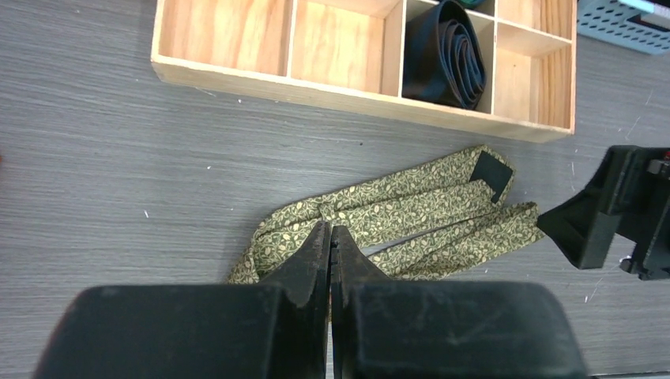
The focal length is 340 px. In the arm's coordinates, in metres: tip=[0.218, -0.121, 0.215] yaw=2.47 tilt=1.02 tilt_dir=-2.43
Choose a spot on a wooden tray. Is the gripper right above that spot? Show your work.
Wooden tray: at (303, 51)
Spot straight below the gripper: (273, 232)
Error right in the picture ~ 0.024 m
Error up in the picture ~ 0.187 m
Picture right, in the arm's axes = (cos(yaw), sin(yaw)) = (cos(2.47), sin(2.47)) = (-0.783, 0.622)
Picture up, in the arm's axes = (-sin(yaw), cos(yaw)) = (-0.622, -0.783)
Move = error right * picture right + error up * picture up = 0.024 * (-0.783, 0.622) + 0.187 * (-0.622, -0.783) = (-0.135, -0.131) m
New position = tip + move = (0.218, -0.121) + (-0.135, -0.131) = (0.083, -0.252) m
Length of the move = sqrt((-0.135)**2 + (-0.131)**2) = 0.188 m
Lined up (within 0.02 m)? 0.188 >= 0.02, so no
